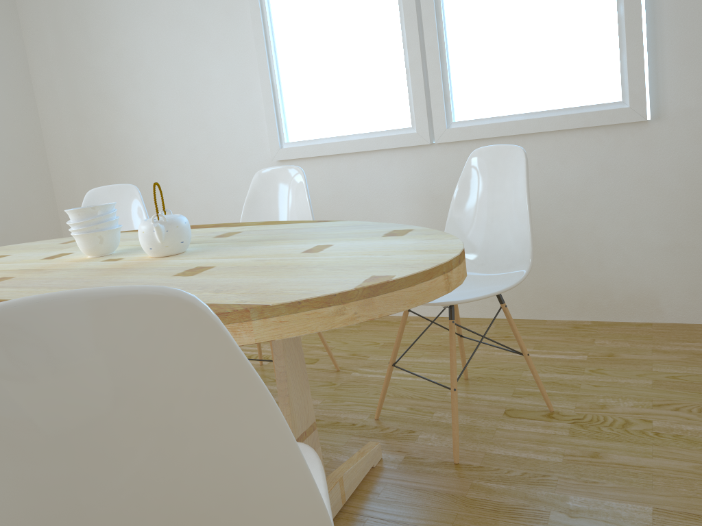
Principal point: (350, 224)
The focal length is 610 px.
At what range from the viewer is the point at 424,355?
267 cm

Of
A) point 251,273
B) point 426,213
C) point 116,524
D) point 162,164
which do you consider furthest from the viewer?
point 162,164

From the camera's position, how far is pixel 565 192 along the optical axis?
2.77 meters

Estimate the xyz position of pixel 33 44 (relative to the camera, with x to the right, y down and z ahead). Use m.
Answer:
(-2.14, -1.22, 4.08)

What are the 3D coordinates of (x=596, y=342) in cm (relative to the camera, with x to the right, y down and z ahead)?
(104, 50, 258)

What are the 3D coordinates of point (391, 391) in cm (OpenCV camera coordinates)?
(16, 65, 235)

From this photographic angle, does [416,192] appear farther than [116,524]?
Yes

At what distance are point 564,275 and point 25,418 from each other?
261 centimetres

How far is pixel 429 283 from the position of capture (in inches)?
47.3

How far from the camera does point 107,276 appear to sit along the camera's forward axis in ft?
5.06

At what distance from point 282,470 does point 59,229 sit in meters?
4.14

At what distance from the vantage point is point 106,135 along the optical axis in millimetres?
3953

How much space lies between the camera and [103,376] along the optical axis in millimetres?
580

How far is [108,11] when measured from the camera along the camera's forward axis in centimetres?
374

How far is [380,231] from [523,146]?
1.39m

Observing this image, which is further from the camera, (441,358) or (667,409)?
(441,358)

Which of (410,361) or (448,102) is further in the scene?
(448,102)

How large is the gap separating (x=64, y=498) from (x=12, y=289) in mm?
1063

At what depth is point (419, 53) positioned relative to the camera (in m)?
2.89

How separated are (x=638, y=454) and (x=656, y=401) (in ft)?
1.15

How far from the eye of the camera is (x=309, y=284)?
1191 mm

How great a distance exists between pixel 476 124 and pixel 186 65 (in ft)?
5.81

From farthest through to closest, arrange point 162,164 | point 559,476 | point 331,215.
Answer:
point 162,164 → point 331,215 → point 559,476
